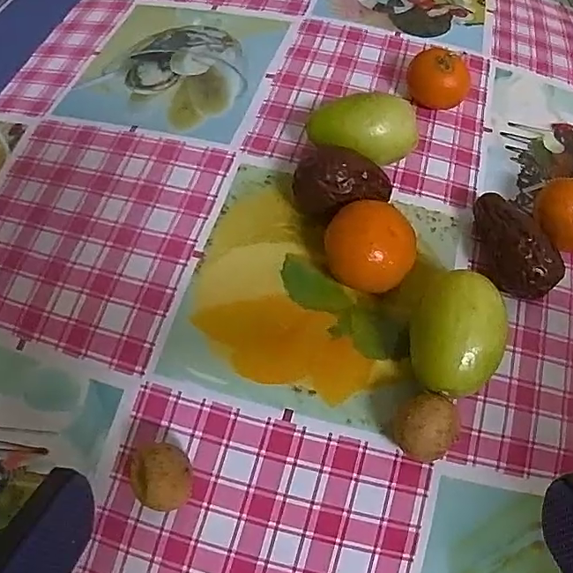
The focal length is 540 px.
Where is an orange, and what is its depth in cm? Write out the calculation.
Location: (370, 240)
Opposite edges: (370, 200), (370, 293)
Apparent size = 293 − 200 = 93 px
Physical size ≈ 3.8 cm
Depth = focal length × physical size / apparent size = 540 × 3.8 / 93 = 22.1 cm
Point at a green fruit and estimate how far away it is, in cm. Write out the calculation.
Location: (458, 323)
Opposite edges: (440, 392), (477, 274)
Apparent size = √((477 − 440)² + (392 − 274)²) = 124 px
Physical size ≈ 4.7 cm
Depth = focal length × physical size / apparent size = 540 × 4.7 / 124 = 20.5 cm
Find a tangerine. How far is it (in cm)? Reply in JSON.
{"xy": [438, 77], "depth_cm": 26.3}
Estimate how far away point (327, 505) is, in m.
0.20
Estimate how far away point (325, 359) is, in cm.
22.1
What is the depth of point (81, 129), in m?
0.27
